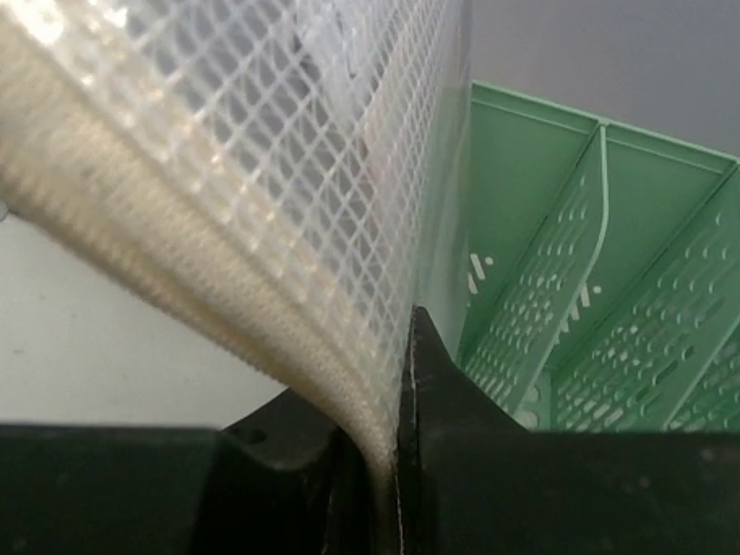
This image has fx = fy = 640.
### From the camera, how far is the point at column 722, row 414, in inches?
16

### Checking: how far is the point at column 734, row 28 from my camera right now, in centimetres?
43

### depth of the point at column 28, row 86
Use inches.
2

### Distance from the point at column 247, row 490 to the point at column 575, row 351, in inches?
19

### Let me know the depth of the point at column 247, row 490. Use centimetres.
4

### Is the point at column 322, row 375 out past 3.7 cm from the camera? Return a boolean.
true

